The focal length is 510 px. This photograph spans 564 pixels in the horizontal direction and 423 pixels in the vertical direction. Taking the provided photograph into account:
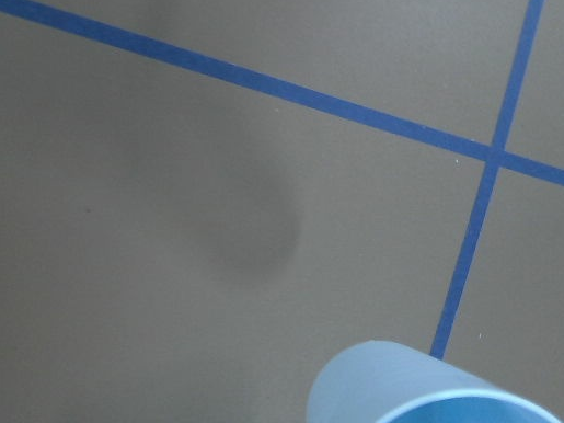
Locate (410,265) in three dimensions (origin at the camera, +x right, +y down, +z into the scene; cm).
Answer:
(7.9, 3.4, 31.5)

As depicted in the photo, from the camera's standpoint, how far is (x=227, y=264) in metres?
0.29

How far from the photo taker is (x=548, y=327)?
0.34 m

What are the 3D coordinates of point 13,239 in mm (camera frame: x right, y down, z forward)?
(-143, 15, 270)

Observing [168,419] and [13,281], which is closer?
[13,281]

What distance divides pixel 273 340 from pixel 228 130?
126 millimetres

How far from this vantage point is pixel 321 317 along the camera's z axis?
0.31 m

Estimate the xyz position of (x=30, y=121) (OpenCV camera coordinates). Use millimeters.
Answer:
(-132, -48, 267)

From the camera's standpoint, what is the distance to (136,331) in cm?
28.7

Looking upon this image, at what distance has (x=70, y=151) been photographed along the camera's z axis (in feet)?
0.89

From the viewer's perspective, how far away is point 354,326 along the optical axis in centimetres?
31.2

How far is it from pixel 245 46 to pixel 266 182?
3.02 inches

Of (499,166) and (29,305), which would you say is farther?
(499,166)

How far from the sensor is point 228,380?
0.30 metres

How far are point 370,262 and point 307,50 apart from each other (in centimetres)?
13.0

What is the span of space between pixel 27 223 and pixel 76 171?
0.04 metres

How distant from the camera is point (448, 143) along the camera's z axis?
1.025 ft

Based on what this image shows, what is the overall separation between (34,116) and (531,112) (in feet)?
0.96

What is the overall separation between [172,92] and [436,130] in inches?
6.22

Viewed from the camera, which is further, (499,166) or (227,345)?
(499,166)

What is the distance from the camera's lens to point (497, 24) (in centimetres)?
31.1

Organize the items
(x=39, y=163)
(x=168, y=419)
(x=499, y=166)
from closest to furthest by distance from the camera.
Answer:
(x=39, y=163) → (x=168, y=419) → (x=499, y=166)

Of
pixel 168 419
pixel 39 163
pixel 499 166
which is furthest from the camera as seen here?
pixel 499 166
